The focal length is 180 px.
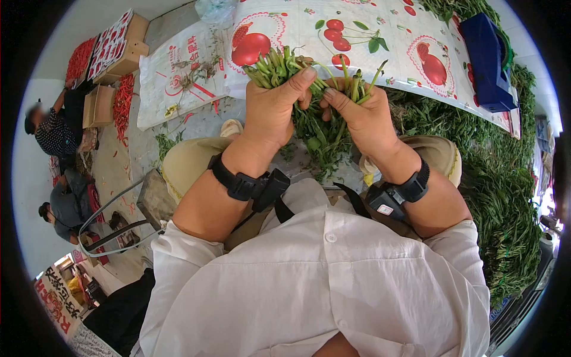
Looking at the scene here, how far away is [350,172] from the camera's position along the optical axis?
29.01 inches

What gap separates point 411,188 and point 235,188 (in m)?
0.229

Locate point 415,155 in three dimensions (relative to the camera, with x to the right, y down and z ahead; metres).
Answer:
(0.164, -0.029, 0.195)

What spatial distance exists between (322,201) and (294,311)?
232mm

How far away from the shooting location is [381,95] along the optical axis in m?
0.177

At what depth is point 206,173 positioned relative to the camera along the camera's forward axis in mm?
233

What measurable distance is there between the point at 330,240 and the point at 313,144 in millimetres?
136

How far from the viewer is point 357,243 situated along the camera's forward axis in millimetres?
173

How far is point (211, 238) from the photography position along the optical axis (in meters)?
0.252

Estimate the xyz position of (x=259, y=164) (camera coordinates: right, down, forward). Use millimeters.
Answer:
(-37, -17, 221)

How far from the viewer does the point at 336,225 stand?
0.202 metres

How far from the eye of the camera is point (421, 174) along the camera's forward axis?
193mm

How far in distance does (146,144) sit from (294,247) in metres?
1.037

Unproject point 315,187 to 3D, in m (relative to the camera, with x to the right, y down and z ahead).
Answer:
(0.056, 0.020, 0.391)

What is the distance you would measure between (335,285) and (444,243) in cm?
17.9

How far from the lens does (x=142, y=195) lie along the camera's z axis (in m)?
0.800

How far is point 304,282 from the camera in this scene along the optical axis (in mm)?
157
